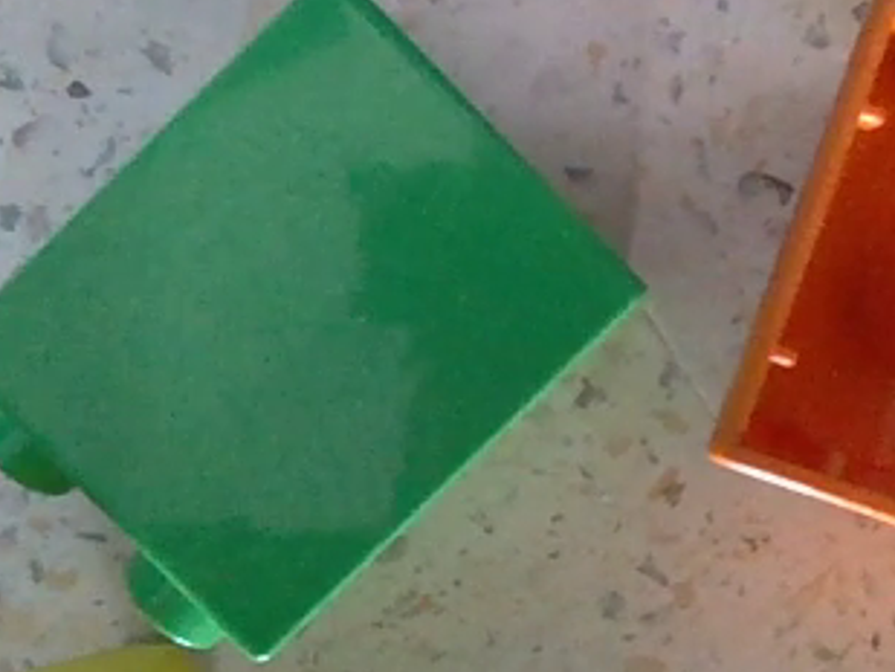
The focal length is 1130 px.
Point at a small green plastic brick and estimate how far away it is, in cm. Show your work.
Position in the image: (328, 282)
Edges: (101, 508), (488, 129)
Span in pixels = √((488 − 101)² + (508 − 129)²) = 542 px
True span ≈ 3.8 cm
Depth = focal length × true span / span in pixels = 1130 × 3.8 / 542 = 7.9 cm
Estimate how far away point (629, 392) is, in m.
0.094
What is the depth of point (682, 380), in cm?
9.4
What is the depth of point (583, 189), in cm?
9.3
